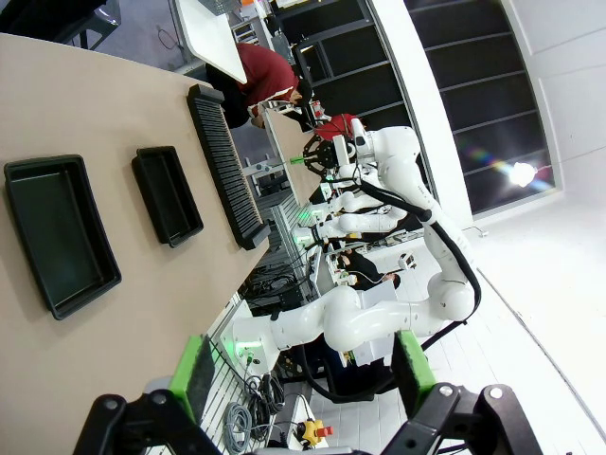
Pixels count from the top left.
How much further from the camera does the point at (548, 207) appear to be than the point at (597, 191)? The gap is 0.79 meters.
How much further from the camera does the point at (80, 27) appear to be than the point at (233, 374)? The gap is 0.14 meters.
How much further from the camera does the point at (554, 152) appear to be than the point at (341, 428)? The gap is 1.72 meters.
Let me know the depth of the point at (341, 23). 4.35 meters, roughly.
